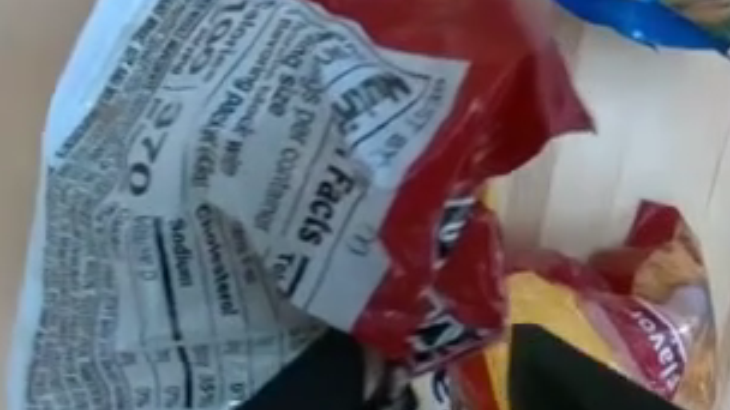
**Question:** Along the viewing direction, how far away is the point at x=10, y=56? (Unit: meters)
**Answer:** 0.142 m

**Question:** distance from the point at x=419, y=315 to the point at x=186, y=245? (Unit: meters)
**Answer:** 0.037 m

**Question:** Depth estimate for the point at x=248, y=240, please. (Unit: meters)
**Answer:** 0.107 m

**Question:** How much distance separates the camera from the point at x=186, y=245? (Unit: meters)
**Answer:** 0.111 m

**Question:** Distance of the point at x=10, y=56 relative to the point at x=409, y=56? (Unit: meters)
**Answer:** 0.081 m

